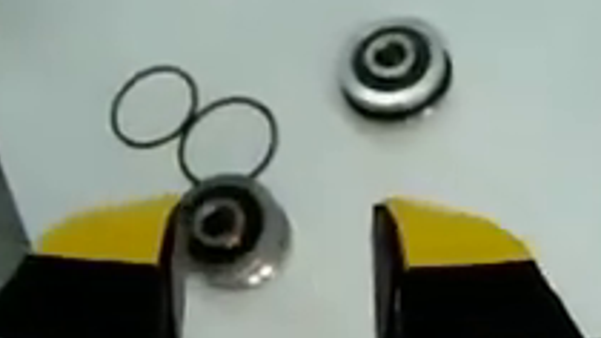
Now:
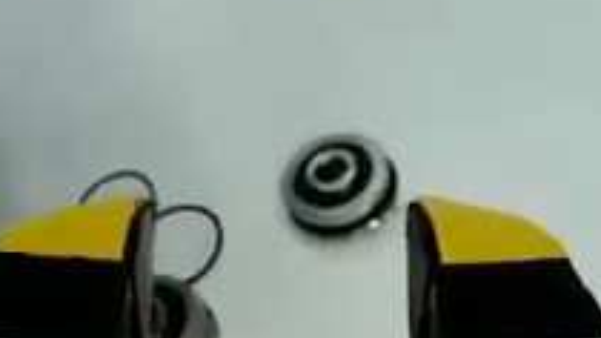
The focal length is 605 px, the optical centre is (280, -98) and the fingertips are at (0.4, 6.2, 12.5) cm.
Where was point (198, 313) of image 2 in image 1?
[272, 211]
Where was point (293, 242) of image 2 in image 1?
[353, 132]
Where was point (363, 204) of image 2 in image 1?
[422, 91]
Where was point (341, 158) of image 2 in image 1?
[399, 44]
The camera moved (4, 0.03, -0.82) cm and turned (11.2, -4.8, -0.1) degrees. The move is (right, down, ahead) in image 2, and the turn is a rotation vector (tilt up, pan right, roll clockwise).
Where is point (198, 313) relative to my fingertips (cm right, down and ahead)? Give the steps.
In image 1: (272, 211)
Lens distortion: too large to triangulate
Depth by eye ~ 17.0 cm
Right of the camera ~ -2.8 cm
Down from the camera ~ 13.9 cm
Offset = (right, down, depth) - fingertips = (-2.8, 13.9, 17.0) - (0.4, 6.2, 12.5) = (-3.2, 7.7, 4.5) cm
Between the fingers? no
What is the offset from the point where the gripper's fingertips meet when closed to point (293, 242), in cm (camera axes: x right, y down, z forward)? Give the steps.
In image 1: (353, 132)
Lens distortion: noticeable, but triangulation still works here
Corrected for the turn = (353, 132) rotated by (-11.2, 4.8, 0.1) degrees = (415, 285)
Disparity in x = 415 - 293 = 122 px
Pixels from centre = 415 - 280 = 135 px
Depth = (focal length * move right - pixels from centre * move ahead) / disparity = (605 * 4 - 135 * (-0.82)) / 122 = (2420 - (-110.7)) / 122 = 2530.7 / 122 = 20.7 cm
Right of the camera ~ 0.5 cm
Down from the camera ~ 13.1 cm
Offset = (right, down, depth) - fingertips = (0.5, 13.1, 20.7) - (0.4, 6.2, 12.5) = (0.1, 6.9, 8.2) cm
Between the fingers? no
